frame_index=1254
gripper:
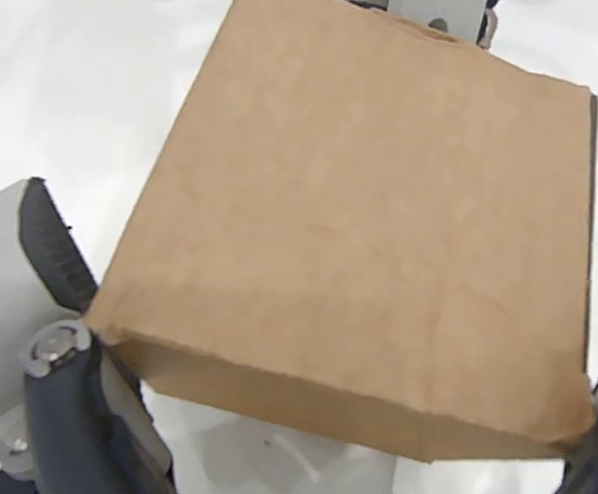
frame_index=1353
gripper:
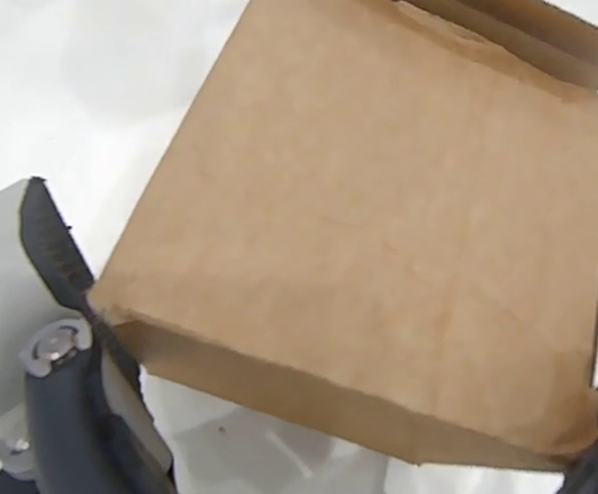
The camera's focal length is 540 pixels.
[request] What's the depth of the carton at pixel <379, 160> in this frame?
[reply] About 9.5 centimetres.
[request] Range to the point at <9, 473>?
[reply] About 8.7 centimetres.
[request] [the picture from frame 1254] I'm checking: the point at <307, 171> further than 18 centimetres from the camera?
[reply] No.
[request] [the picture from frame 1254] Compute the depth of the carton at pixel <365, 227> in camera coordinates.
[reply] About 9.3 centimetres.
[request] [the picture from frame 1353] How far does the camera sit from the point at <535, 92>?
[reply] About 10.9 centimetres.
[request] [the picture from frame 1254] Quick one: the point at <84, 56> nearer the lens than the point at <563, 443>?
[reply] No.
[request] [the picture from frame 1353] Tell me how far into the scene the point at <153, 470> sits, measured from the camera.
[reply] About 8.0 centimetres.
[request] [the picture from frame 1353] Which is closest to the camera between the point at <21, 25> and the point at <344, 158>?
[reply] The point at <344, 158>.
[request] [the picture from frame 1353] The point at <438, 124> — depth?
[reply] About 10.0 centimetres.
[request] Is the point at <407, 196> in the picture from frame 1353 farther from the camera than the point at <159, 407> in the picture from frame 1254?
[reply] No.
